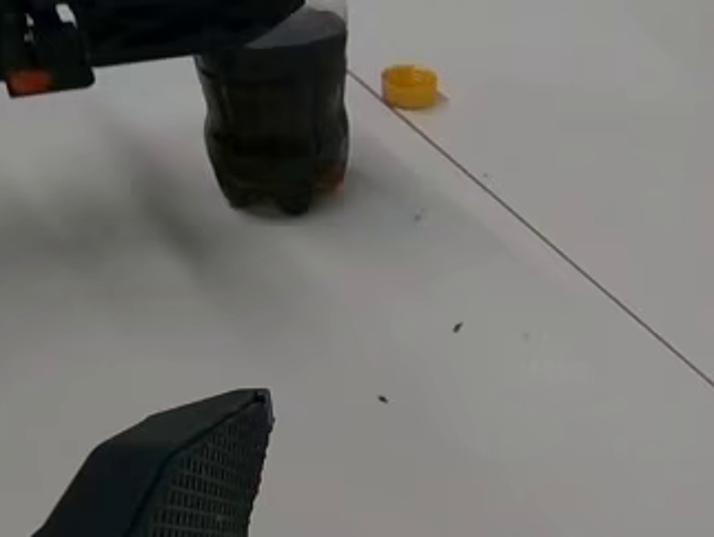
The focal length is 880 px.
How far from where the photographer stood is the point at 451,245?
0.38 meters

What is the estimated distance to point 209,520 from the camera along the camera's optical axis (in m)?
0.08

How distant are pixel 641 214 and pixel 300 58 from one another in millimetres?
169

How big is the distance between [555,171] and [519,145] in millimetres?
28

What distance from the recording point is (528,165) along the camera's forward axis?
0.43 m

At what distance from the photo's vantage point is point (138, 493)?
0.07 m

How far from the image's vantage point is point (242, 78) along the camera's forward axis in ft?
1.15

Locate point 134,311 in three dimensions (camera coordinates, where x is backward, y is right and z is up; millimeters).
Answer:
(-345, -83, -17)

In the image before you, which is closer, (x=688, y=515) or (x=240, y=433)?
(x=240, y=433)

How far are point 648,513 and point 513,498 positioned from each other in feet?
0.14

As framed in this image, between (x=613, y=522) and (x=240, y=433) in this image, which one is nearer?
(x=240, y=433)

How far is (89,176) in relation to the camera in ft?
1.38

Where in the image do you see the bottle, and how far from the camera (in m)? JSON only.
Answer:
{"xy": [271, 67], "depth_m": 0.350}

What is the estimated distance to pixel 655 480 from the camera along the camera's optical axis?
0.28 metres

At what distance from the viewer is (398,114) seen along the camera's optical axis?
0.47m

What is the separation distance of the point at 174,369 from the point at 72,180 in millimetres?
137

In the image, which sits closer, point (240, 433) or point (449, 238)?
point (240, 433)

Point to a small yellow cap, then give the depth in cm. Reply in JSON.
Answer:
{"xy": [411, 85], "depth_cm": 46.8}

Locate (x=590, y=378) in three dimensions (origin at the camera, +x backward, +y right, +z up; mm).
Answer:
(-313, 87, -41)
